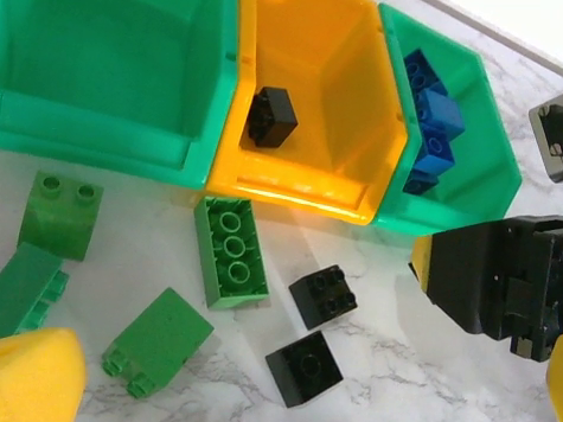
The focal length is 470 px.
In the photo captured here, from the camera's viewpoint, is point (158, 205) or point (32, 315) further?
point (158, 205)

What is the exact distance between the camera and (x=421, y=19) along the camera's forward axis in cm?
57.5

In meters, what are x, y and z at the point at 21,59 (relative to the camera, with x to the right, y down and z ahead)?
(-0.155, -0.090, 0.286)

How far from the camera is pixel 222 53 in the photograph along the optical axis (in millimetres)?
259

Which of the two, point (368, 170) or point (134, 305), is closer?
point (134, 305)

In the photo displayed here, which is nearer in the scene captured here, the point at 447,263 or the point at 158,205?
the point at 447,263

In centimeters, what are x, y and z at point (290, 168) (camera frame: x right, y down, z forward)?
(0.6, -2.6, 28.9)

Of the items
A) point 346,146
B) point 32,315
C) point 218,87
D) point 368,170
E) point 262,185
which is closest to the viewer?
point 32,315

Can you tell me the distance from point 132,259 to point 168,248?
0.022m

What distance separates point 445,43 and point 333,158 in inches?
5.92

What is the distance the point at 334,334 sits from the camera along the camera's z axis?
1.004 feet

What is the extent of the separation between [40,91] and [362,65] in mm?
228

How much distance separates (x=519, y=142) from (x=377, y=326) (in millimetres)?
363

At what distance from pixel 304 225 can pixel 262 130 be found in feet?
0.242

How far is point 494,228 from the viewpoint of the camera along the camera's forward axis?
0.224 meters

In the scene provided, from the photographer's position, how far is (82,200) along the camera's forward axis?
0.764ft

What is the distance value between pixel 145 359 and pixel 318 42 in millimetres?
287

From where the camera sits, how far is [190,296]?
0.272 meters

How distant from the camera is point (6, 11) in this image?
22.4 cm

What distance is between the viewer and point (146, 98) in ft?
1.048

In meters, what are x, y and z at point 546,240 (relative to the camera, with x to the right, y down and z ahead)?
(0.114, 0.013, 0.192)

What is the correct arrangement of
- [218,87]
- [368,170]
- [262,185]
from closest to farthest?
1. [218,87]
2. [262,185]
3. [368,170]

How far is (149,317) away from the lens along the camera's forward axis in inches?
8.87
